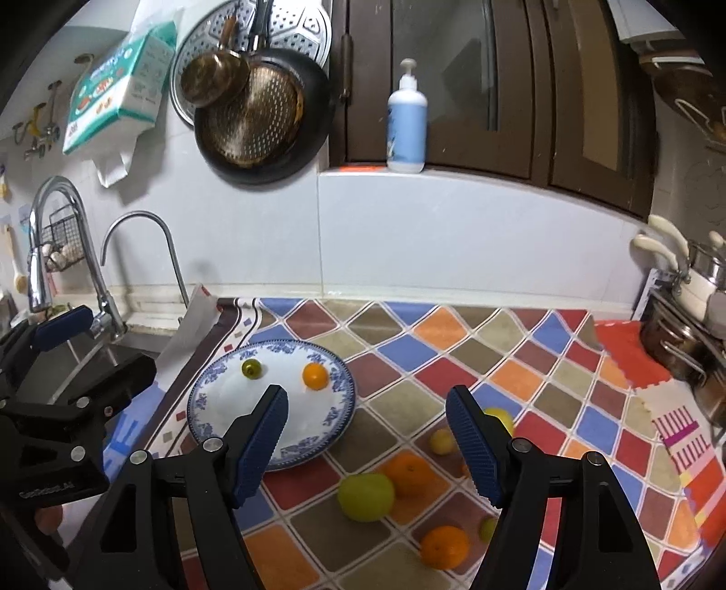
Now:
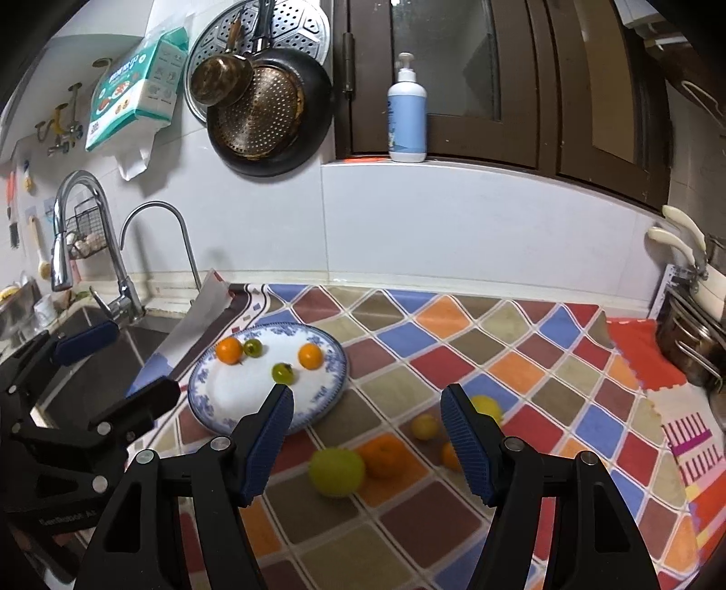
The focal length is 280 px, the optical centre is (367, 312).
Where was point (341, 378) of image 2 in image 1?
[351, 397]
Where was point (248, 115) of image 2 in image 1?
[241, 119]
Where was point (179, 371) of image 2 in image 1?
[173, 396]
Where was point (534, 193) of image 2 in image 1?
[529, 205]
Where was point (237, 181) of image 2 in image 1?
[226, 189]
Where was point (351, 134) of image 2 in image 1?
[347, 140]
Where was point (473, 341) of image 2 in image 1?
[471, 350]
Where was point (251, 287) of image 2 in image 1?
[241, 301]
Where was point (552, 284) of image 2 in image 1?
[543, 292]
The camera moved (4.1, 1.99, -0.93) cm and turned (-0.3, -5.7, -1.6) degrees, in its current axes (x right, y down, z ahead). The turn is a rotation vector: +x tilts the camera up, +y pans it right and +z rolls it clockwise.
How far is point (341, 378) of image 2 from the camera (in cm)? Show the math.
In image 1: (351, 397)
Lens distortion: small
Without the rotation = (351, 397) rotated by (0.3, 5.7, 1.6) degrees = (377, 395)
Shift in x = 377 − 341 = 36 px
Pixels from centre = 377 − 367 = 10 px
Depth = (focal length × move right − pixels from centre × move ahead) / shift = (280 × 4.1 − 10 × (-0.93)) / 36 = (1148 − (-9.3)) / 36 = 1157.3 / 36 = 32.1 cm
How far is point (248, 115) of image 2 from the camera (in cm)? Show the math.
In image 1: (241, 119)
Lens distortion: too large to triangulate
Depth by eye ≈ 31.5 cm
